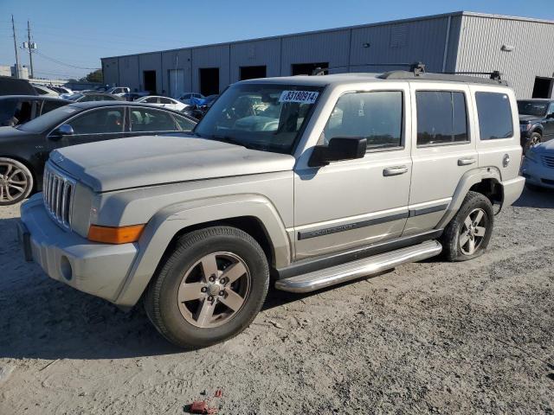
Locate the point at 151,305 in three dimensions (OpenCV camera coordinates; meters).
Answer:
(-0.80, 0.63, 2.95)

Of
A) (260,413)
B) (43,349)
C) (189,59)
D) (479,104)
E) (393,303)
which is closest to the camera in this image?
(260,413)

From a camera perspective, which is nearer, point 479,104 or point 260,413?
point 260,413

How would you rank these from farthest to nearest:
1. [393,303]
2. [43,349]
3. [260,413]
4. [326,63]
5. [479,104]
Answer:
[326,63] → [479,104] → [393,303] → [43,349] → [260,413]

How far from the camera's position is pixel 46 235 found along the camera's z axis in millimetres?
3055

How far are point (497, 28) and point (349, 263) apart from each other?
24.5 m

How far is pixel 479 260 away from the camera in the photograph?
17.1 feet

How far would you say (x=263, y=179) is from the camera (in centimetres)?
323

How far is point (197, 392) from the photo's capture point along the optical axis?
9.11 ft

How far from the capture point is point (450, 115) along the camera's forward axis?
449 centimetres

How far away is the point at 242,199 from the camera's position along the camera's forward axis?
3123 millimetres

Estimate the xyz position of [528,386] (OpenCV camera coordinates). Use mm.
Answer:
(1595, 1139, 2932)

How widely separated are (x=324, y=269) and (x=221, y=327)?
38.7 inches

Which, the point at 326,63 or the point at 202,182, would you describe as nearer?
the point at 202,182

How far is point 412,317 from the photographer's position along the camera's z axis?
3799 millimetres

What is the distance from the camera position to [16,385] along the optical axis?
2771 millimetres

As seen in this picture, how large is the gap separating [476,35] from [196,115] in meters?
14.5

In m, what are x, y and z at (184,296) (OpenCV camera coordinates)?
(-0.61, 0.59, 3.06)

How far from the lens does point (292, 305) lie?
3938 millimetres

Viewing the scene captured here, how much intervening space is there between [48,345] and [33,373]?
1.08 feet

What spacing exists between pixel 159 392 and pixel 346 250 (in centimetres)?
189

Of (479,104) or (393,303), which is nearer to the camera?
(393,303)

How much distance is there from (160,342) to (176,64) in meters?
46.0
